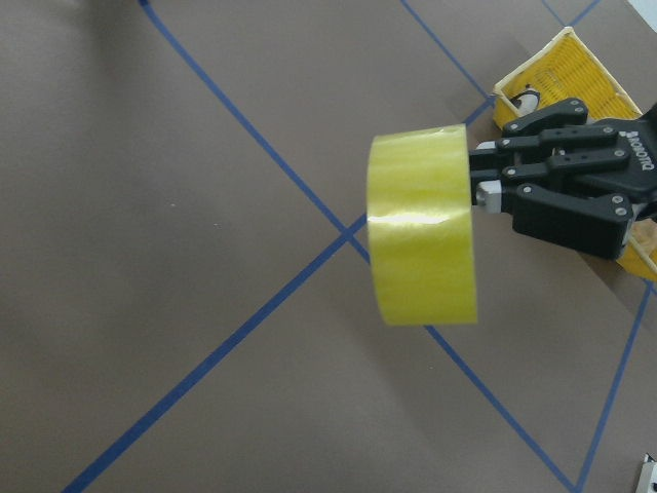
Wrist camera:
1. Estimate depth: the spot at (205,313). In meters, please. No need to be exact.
About 0.43m.
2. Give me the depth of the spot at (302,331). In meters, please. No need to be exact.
About 0.47m.
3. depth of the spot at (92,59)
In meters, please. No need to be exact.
About 0.48m.
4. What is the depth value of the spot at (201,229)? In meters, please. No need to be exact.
About 0.46m.
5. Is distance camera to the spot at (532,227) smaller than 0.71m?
Yep.
